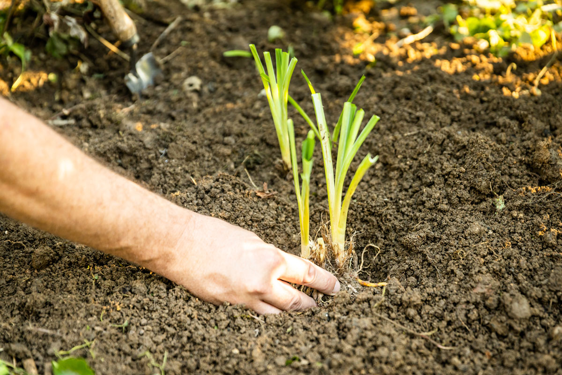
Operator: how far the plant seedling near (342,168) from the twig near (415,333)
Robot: 15.5 cm
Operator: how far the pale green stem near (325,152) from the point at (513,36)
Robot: 34.8 cm
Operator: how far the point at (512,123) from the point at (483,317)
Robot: 24.2 cm
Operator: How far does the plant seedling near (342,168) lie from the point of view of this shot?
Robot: 50.0 cm
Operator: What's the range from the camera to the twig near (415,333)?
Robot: 45.8 cm
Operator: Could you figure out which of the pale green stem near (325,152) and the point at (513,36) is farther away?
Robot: The point at (513,36)
